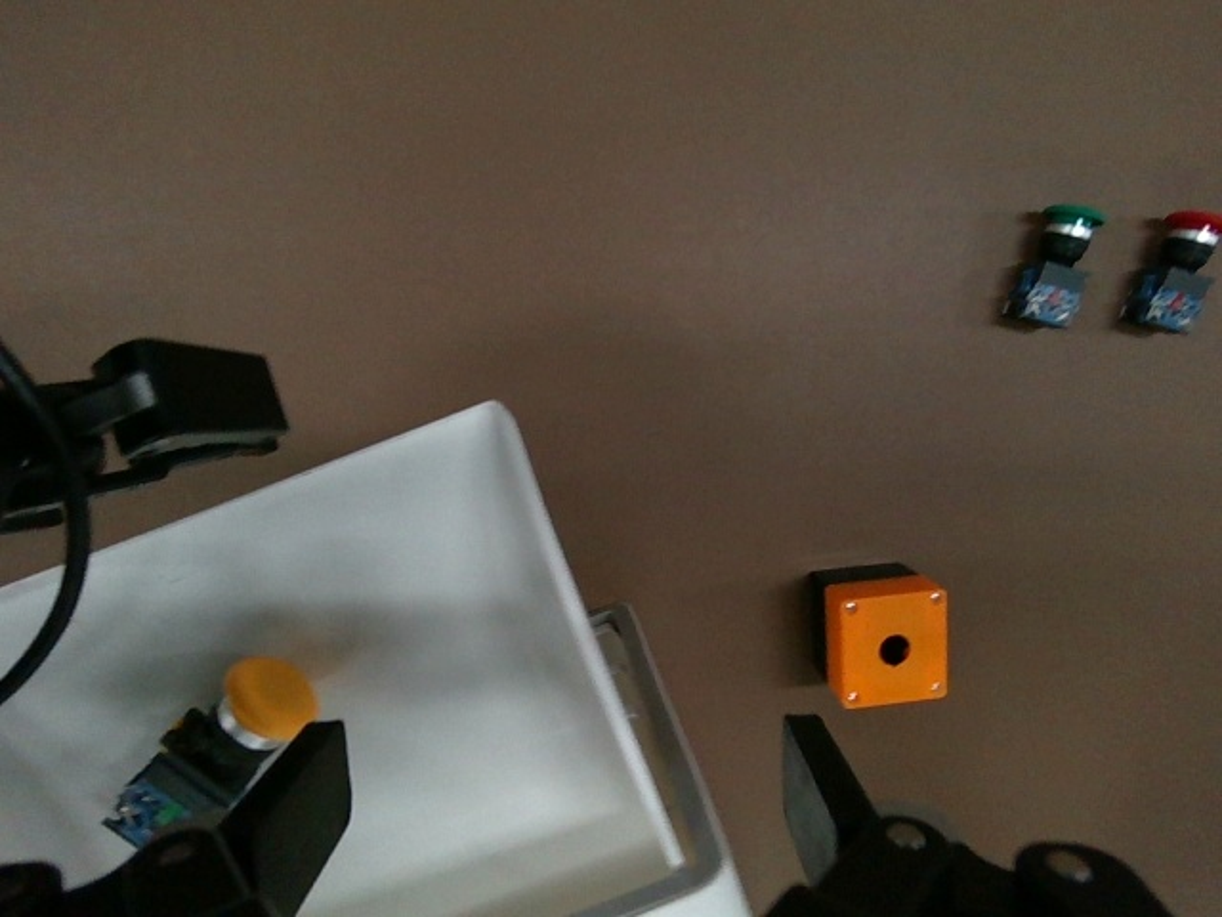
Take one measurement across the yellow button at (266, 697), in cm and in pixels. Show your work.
True size ~ 3.0 cm
Edge pixels: (239, 726), (297, 667)
Size in pixels = sqrt((297 - 239)**2 + (726 - 667)**2) = 83 px
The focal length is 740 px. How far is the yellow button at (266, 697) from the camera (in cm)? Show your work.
Distance = focal length * true size / size in pixels = 740 * 3.0 / 83 = 26.7 cm
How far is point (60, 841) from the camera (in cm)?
30.6
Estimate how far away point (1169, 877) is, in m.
0.613
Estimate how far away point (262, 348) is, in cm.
49.1
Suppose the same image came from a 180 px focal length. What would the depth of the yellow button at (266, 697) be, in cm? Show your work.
Distance = focal length * true size / size in pixels = 180 * 3.0 / 83 = 6.5 cm
